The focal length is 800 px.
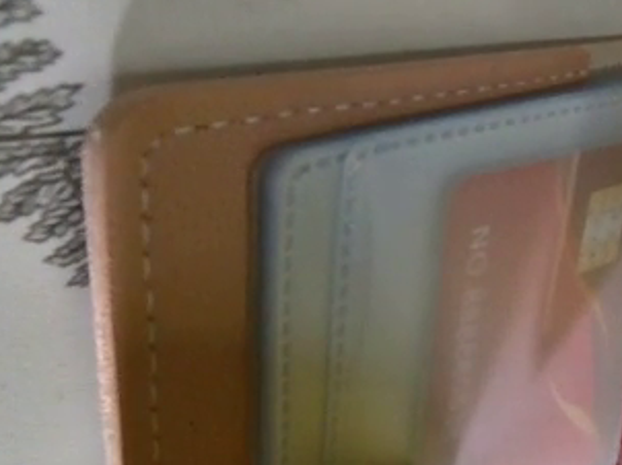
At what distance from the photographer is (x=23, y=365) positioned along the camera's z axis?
0.068 m

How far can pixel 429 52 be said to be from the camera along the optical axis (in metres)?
0.081

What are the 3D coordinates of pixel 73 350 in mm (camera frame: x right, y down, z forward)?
(-19, 10, 70)

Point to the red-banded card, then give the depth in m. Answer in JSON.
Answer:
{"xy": [598, 287], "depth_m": 0.101}

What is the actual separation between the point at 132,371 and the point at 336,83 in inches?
1.16

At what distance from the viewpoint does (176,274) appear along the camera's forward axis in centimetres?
6.7

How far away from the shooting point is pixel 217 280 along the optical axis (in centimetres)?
7.0

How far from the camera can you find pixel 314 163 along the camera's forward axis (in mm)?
69

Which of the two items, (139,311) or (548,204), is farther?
(548,204)

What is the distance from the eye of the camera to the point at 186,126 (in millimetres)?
64

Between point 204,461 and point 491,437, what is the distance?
40 millimetres

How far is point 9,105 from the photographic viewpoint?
6.0 centimetres

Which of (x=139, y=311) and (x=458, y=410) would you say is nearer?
(x=139, y=311)

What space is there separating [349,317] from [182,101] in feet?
0.088

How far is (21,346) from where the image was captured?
0.221ft

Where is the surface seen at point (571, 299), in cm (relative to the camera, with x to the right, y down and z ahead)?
(3.3, 0.9, 9.8)
